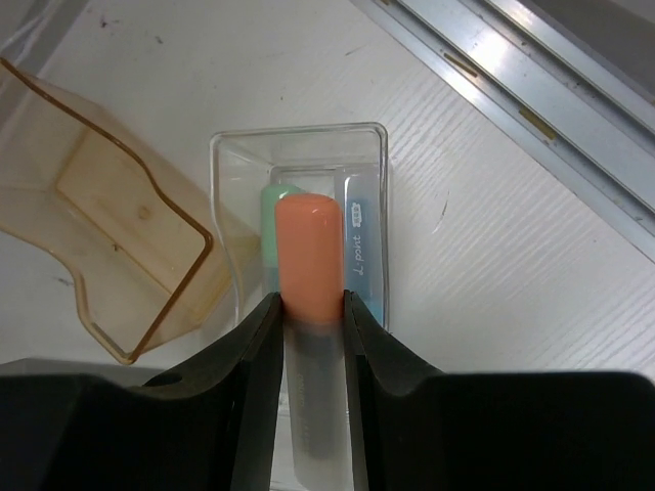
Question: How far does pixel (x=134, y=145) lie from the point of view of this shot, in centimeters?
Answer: Approximately 26.5 cm

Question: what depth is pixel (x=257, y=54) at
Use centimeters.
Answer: Approximately 24.5 cm

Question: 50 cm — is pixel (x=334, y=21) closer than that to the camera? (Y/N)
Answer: Y

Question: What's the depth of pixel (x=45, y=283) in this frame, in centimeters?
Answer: Approximately 28.5 cm

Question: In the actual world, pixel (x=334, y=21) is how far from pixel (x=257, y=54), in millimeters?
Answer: Approximately 50 mm

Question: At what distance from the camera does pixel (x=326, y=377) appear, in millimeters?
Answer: Approximately 144 mm

